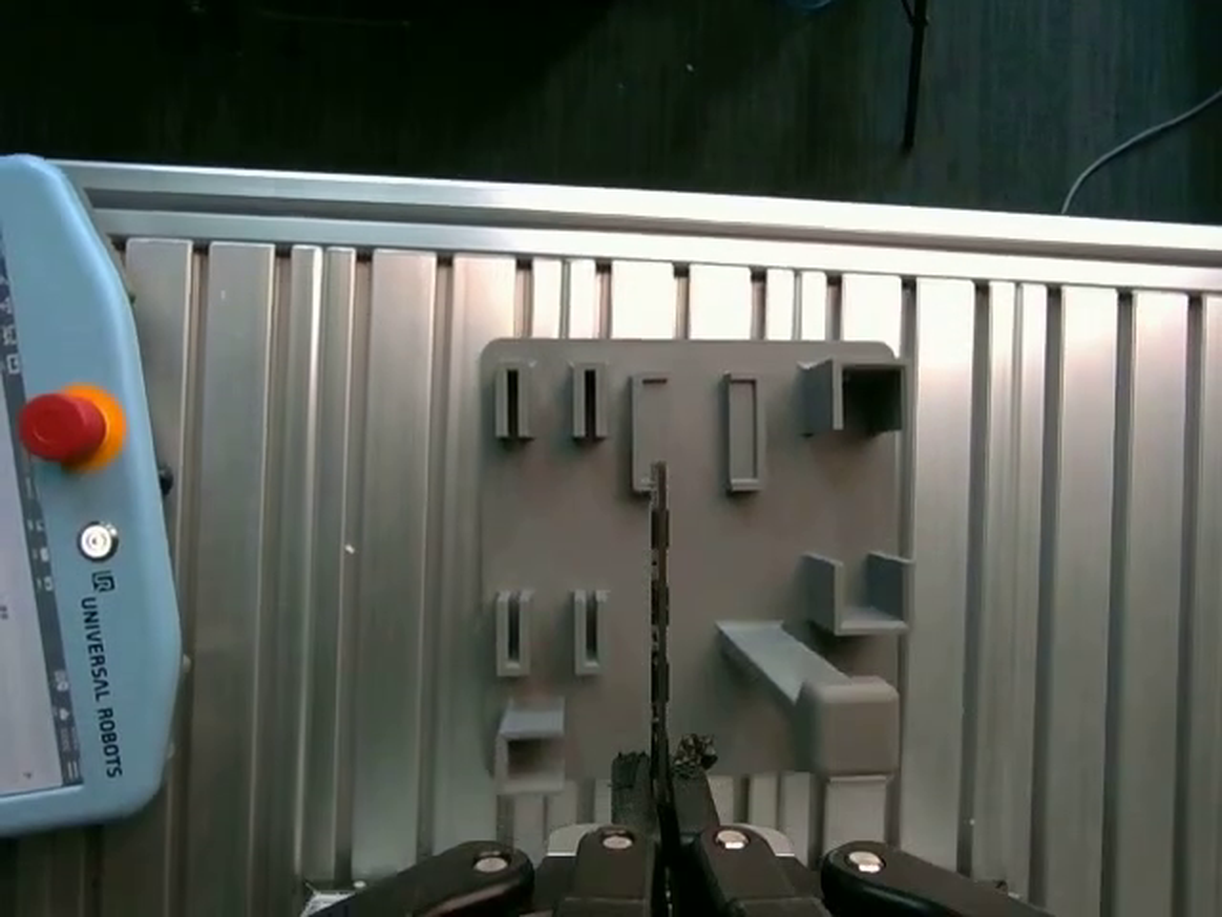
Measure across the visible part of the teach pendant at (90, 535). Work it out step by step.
Real size ≈ 26.6 cm
Edges: (90, 216), (90, 822)
Size in pixels = 822 - 216 = 606 px
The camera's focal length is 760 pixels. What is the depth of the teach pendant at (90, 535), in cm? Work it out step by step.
Distance = focal length * real size / size in pixels = 760 * 26.6 / 606 = 33.4 cm
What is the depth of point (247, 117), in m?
1.17
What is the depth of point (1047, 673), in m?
0.39
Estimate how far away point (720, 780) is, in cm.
38.3
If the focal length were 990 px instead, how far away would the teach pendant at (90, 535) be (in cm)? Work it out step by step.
Distance = focal length * real size / size in pixels = 990 * 26.6 / 606 = 43.5 cm
